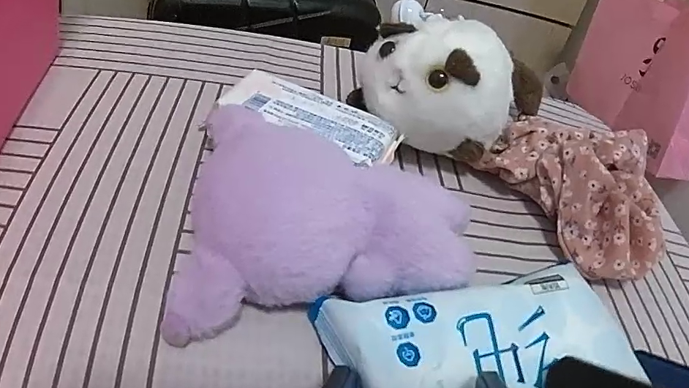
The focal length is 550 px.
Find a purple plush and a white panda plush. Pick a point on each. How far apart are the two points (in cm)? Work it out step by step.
Purple plush: pixel (290, 222), depth ≈ 17.0 cm
White panda plush: pixel (444, 80), depth ≈ 22.9 cm
Difference in the image plane ≈ 8.5 cm
Depth difference = 22.9 - 17.0 = 5.9 cm
Distance = √(difference in the image plane² + depth difference²) = √(8.5² + 5.9²) = 10.3 cm
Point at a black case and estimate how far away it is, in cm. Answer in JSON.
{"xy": [306, 10], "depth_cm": 73.0}
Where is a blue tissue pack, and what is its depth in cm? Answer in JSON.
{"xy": [420, 351], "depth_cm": 16.7}
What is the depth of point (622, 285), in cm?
25.7
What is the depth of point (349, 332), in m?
0.167
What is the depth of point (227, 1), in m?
0.682
